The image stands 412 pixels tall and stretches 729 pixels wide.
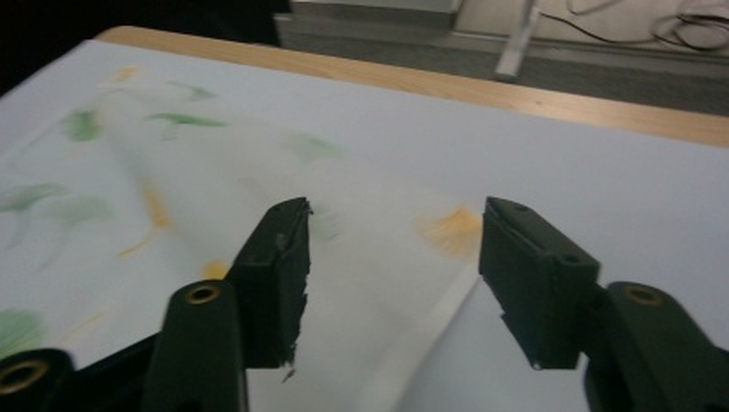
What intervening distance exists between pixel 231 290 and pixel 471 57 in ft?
5.113

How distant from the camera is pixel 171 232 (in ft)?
0.818

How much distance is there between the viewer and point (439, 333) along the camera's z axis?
0.629 feet

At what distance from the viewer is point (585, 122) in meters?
0.290

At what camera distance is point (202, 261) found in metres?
0.233

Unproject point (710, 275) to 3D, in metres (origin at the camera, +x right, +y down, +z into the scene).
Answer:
(0.186, 0.038, 0.199)

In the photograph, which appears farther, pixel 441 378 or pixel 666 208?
pixel 666 208

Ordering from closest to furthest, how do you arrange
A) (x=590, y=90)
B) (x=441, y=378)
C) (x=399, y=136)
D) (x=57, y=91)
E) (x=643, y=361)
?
(x=643, y=361) → (x=441, y=378) → (x=399, y=136) → (x=57, y=91) → (x=590, y=90)

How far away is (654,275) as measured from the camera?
0.201 m

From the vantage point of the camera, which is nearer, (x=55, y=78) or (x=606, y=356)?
(x=606, y=356)

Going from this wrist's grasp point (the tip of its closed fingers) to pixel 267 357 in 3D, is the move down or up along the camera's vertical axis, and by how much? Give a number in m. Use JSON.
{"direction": "down", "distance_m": 0.025}

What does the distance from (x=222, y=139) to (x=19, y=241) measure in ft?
0.501

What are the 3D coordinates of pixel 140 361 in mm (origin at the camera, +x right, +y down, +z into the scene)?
(-40, 28, 66)

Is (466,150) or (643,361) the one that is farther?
(466,150)

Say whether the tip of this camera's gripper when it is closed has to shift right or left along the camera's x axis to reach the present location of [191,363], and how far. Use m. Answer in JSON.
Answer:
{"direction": "left", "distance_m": 0.034}

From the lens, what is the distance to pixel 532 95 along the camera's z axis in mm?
313

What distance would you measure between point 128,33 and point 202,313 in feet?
1.654

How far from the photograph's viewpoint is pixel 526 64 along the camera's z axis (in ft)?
4.559

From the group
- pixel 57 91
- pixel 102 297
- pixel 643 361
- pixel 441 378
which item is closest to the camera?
pixel 643 361

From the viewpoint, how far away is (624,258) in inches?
8.18

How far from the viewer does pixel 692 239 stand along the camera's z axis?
0.696ft

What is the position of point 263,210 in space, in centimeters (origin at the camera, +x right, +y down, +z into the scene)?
(-6.7, 0.3, 25.3)

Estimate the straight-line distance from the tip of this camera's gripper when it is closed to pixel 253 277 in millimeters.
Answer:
51

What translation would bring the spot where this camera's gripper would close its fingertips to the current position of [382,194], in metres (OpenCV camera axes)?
(0.004, -0.014, 0.139)

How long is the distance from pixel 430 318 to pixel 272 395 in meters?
0.088

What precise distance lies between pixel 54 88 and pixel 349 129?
308 millimetres

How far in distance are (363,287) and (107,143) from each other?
256 millimetres
